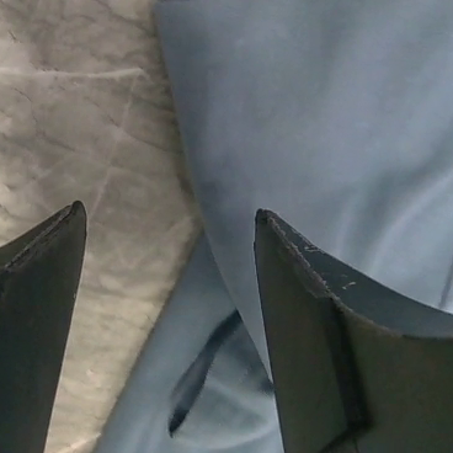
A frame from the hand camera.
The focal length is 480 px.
Input: Horizontal alignment with the blue-grey cloth @ <395, 107> requires moving which way, left or right? Reply in plain English.
Output: Looks like right.
Input: What depth would a depth sensor at the camera report for the blue-grey cloth @ <395, 107>? Reply in plain English.
Output: Close to 0.184 meters.
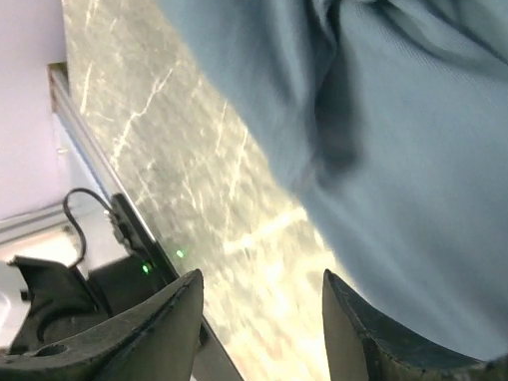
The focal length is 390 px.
Input: Horizontal alignment with the cloth @ <419, 119> requires moving which way, left or right? Reply in plain English.
Output: Looks like right.
Input: What depth would a depth sensor at the camera report for the cloth @ <419, 119>? Reply in plain English.
Output: Close to 0.140 meters.
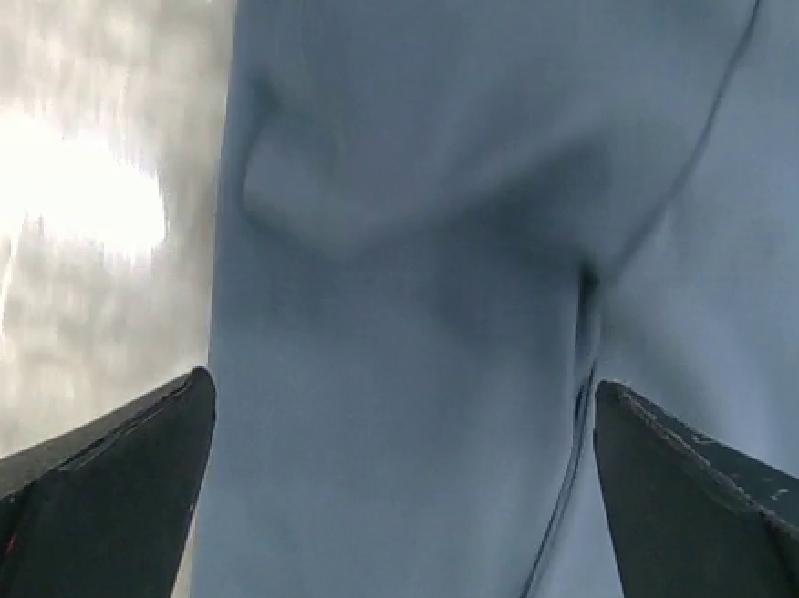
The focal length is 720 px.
Input: Horizontal alignment with the blue-grey cloth @ <661, 130> requires moving which way, left or right? Reply in plain English.
Output: Looks like right.
Input: What depth would a depth sensor at the camera report for the blue-grey cloth @ <661, 130>? Reply in plain English.
Output: Close to 0.199 meters.
